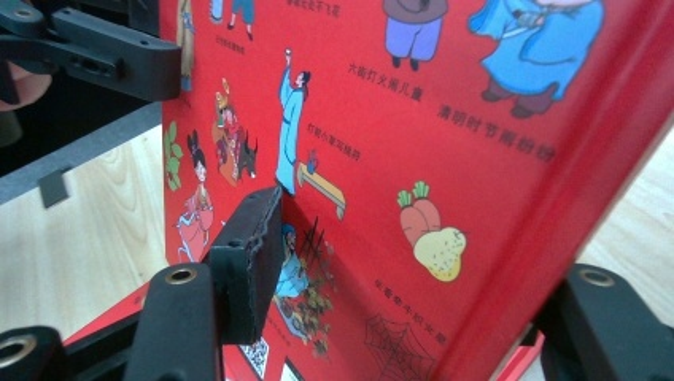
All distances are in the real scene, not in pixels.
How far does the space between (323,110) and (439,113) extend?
2.9cm

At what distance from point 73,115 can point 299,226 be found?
158.4 centimetres

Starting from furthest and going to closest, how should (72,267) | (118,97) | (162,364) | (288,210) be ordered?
(118,97), (72,267), (288,210), (162,364)

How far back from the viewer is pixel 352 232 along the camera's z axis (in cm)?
7.4

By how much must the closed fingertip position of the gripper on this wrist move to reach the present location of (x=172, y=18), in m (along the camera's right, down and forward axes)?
(-0.076, -0.078, 0.029)

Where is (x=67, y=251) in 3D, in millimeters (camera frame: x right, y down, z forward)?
(-209, 48, 267)

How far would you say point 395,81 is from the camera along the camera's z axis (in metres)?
0.06

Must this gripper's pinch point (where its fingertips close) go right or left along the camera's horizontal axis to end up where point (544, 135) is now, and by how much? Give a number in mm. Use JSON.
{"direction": "right", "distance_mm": 18}

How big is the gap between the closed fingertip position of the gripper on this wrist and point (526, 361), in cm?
13.7

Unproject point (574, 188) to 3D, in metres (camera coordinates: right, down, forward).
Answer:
(0.031, 0.000, 0.045)

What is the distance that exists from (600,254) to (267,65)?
0.733ft

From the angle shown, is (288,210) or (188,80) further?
(188,80)

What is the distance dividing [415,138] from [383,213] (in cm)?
1.6

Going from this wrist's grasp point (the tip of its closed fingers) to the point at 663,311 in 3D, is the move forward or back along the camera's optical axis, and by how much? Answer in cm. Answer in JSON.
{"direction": "forward", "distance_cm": 7.0}

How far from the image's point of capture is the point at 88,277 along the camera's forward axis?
9.82 inches

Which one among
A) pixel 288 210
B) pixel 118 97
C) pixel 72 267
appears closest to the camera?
pixel 288 210

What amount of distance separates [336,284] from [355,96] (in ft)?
0.14

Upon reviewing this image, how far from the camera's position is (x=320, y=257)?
0.08m

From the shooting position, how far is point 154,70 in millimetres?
129

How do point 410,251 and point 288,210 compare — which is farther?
point 288,210

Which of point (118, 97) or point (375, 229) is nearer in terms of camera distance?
point (375, 229)

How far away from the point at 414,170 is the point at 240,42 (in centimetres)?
6.7

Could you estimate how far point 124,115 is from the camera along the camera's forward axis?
144.4cm

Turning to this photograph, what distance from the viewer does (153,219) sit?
27.5 cm

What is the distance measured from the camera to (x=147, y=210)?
283 mm

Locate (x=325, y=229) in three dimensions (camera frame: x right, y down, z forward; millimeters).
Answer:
(-2, 9, 81)

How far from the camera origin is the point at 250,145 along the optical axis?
102 mm
